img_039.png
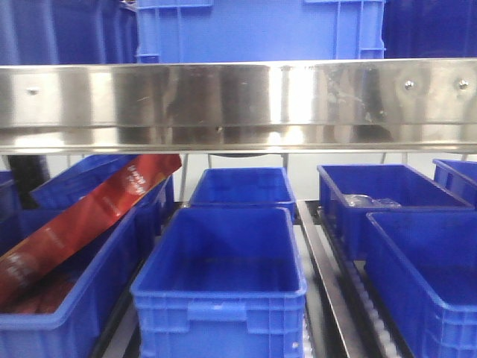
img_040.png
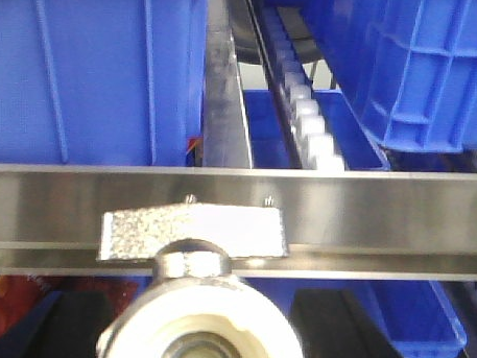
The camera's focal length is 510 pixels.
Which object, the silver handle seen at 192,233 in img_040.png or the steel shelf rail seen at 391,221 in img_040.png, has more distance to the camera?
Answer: The steel shelf rail, I'd say.
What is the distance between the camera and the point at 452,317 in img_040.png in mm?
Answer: Somewhere near 784 mm.
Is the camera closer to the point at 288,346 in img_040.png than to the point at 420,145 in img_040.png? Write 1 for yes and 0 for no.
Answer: 1
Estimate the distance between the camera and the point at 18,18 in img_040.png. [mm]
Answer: Somewhere near 317 mm.
